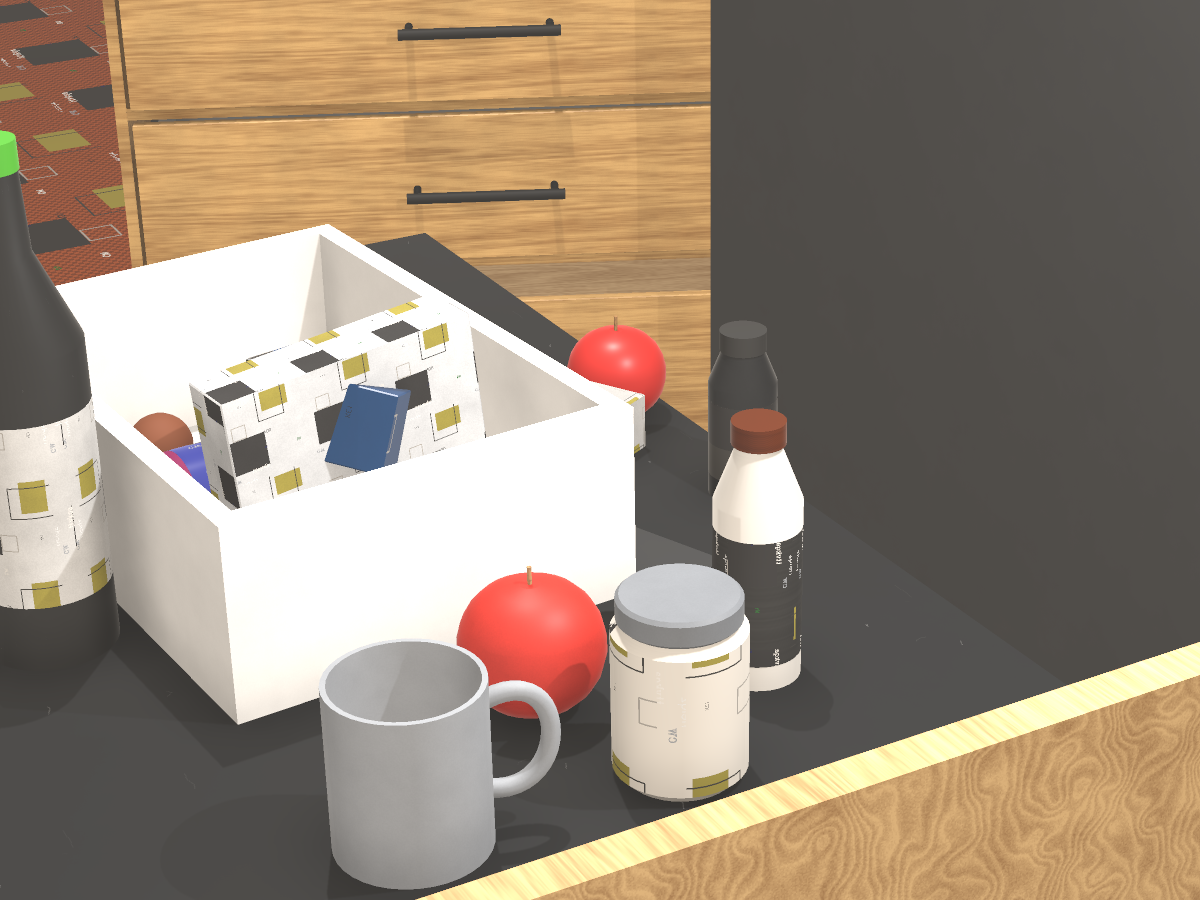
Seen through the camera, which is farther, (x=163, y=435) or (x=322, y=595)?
(x=163, y=435)

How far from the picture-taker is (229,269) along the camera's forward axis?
5.279 ft

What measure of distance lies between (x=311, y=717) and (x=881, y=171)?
30.74 inches

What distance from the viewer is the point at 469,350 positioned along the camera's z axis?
4.581 feet

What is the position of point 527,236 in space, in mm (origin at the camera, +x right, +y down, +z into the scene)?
(-74, -218, 2439)

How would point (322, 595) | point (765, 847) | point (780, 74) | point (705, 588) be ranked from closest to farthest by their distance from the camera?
1. point (765, 847)
2. point (705, 588)
3. point (322, 595)
4. point (780, 74)

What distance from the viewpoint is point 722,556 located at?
4.224 ft

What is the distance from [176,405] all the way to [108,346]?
6.9 centimetres

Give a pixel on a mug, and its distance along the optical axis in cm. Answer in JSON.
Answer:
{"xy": [420, 770], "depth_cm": 112.4}

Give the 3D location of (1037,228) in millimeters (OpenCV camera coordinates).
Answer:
(314, -159, 1713)

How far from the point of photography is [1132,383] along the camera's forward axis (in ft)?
5.433

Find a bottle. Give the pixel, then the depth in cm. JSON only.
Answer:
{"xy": [763, 543], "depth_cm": 127.3}

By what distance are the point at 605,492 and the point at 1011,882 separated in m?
0.488

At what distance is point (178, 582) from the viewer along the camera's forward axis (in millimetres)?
1314

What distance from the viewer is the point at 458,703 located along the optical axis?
1189 millimetres

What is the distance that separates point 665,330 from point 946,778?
59.89 inches

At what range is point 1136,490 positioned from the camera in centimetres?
167.8

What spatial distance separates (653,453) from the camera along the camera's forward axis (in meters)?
1.590

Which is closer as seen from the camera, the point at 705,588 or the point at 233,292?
the point at 705,588
